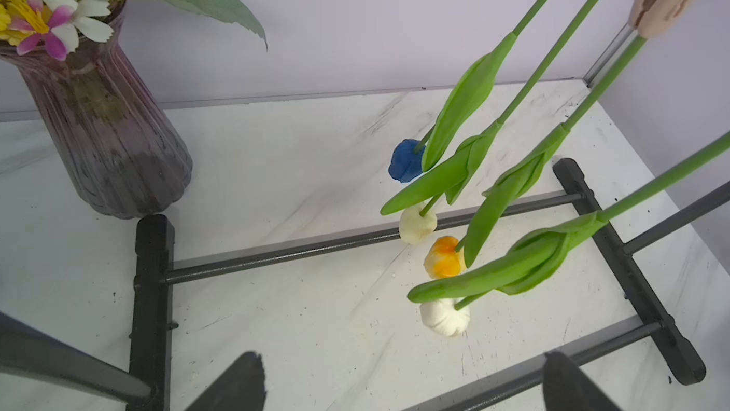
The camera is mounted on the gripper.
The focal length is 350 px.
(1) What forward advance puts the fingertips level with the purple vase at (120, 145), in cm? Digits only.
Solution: 22.5
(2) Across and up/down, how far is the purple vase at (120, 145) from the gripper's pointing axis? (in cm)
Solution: 25.4 to the left / 3.0 down
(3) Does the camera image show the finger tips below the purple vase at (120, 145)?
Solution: yes
